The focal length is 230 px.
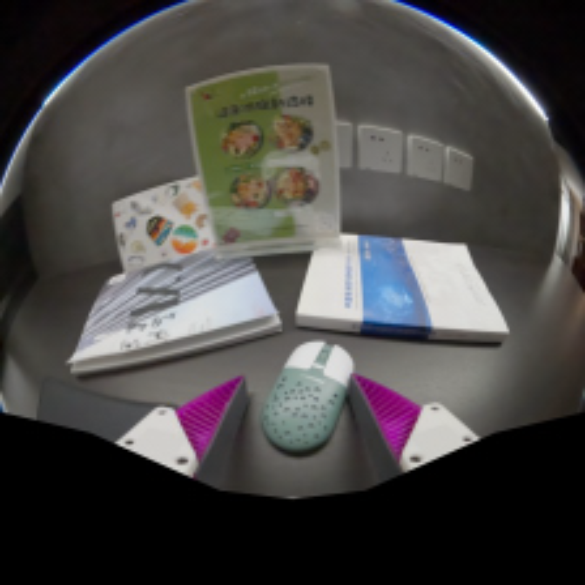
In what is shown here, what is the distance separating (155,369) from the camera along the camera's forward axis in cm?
21.1

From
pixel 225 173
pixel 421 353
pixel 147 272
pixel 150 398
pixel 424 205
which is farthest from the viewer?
pixel 424 205

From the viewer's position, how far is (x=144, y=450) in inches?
2.30

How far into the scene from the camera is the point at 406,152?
1.104 feet

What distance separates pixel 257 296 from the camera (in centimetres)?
28.9

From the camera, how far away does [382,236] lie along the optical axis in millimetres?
446

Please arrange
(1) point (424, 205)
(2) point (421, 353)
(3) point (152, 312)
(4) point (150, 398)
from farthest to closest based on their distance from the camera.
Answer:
1. (1) point (424, 205)
2. (3) point (152, 312)
3. (2) point (421, 353)
4. (4) point (150, 398)

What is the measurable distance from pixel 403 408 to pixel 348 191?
386 millimetres

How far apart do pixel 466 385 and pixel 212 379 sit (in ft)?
0.89

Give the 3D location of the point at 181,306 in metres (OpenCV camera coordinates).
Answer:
(-0.147, 0.020, 0.277)

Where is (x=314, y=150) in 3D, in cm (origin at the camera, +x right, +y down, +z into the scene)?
(3.1, -20.3, 28.2)

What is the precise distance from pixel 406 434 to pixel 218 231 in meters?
0.37

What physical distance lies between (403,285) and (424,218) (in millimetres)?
248

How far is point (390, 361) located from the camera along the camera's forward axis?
0.714ft

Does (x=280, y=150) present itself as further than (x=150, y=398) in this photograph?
Yes

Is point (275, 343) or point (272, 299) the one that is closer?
point (275, 343)

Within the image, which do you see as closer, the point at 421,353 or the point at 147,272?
the point at 421,353

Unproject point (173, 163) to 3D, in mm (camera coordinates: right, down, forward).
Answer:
(-225, -242, 336)

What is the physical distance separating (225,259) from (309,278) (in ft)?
0.52

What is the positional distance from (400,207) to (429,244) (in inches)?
3.82

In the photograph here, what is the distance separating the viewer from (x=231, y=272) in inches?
13.26

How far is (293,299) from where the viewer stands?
0.999 ft

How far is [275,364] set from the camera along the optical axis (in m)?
0.22
